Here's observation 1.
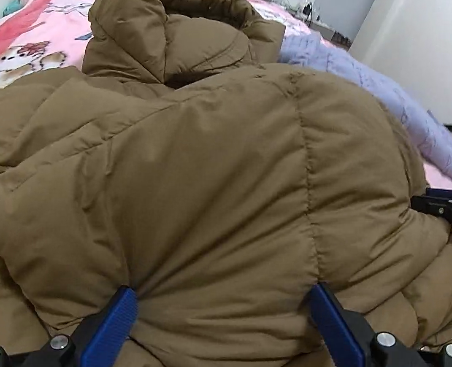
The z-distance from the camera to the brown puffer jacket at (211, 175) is 10 cm.
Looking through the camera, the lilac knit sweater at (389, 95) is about 39 cm away.
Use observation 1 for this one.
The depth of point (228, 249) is 10 cm.
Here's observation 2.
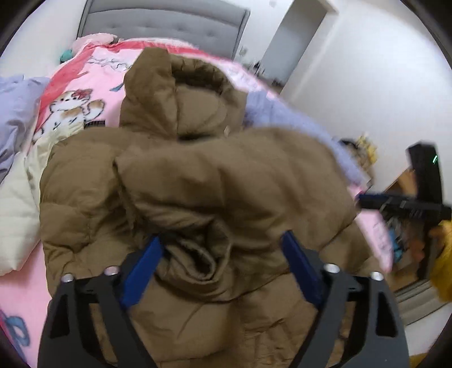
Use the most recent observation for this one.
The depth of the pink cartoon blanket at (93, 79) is 36 cm.
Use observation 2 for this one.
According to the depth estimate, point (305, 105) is 229 cm from the camera.
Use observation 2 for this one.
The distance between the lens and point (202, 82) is 39 cm.
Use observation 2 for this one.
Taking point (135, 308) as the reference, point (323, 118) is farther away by 197 cm.
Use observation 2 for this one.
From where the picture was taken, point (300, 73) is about 213 cm away.
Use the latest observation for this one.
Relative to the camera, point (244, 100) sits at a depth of 31 cm.
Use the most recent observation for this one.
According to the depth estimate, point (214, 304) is 12 cm from the camera.
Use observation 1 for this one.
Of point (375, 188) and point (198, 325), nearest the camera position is point (198, 325).
